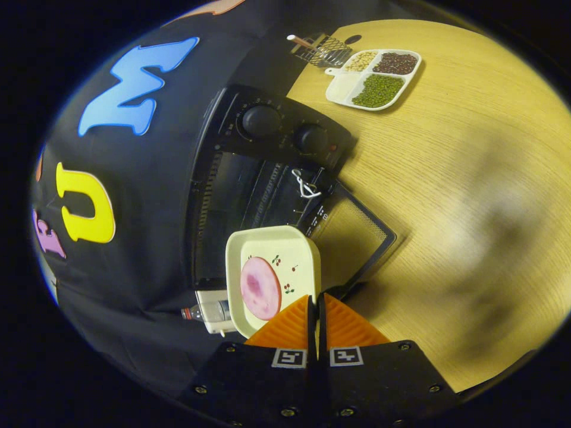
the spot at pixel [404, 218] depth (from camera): 17.2 cm
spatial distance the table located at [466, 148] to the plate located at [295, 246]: 20.2 cm
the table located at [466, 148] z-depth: 10.8 cm
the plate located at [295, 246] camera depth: 17.2 cm
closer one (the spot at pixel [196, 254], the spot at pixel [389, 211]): the spot at pixel [389, 211]
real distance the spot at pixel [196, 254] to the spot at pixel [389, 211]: 26.3 cm
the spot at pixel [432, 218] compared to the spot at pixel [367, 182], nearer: the spot at pixel [432, 218]
